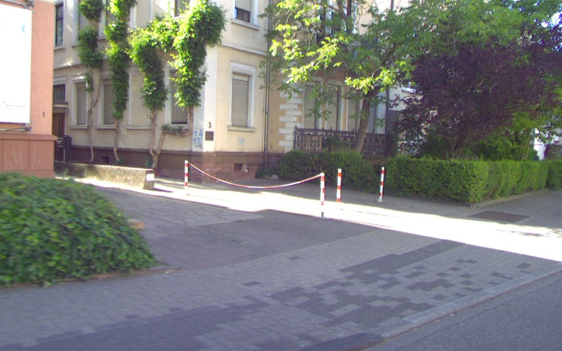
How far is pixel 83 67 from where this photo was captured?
20.4 meters

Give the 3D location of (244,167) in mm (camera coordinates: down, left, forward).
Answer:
(-296, 1359, 17862)

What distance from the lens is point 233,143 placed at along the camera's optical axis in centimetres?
1724

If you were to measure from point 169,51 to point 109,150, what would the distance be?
16.8ft

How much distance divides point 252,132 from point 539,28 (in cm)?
1039

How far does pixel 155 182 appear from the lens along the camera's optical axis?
1542 cm

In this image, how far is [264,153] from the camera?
18565 mm

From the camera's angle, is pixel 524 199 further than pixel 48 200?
Yes

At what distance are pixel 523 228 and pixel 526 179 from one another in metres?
8.05

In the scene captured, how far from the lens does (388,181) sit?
16866 millimetres

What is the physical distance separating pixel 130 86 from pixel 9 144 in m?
8.03

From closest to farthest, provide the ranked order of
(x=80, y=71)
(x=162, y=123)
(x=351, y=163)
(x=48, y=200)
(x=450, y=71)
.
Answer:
(x=48, y=200)
(x=450, y=71)
(x=351, y=163)
(x=162, y=123)
(x=80, y=71)

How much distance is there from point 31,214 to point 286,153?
12.8 metres

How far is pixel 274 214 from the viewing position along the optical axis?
10579 mm

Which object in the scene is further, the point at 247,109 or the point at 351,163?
the point at 247,109

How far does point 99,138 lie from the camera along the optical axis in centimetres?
1983

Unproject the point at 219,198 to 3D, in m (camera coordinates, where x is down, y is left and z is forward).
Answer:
(0.55, 1.60, 12.57)

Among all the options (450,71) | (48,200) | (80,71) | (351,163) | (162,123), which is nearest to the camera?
(48,200)

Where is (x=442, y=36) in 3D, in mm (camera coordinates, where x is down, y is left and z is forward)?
(-4144, -4917, 15884)

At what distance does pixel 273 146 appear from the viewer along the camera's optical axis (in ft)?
61.0

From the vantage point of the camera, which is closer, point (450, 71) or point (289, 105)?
point (450, 71)

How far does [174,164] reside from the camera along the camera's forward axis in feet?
56.0

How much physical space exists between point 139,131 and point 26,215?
540 inches
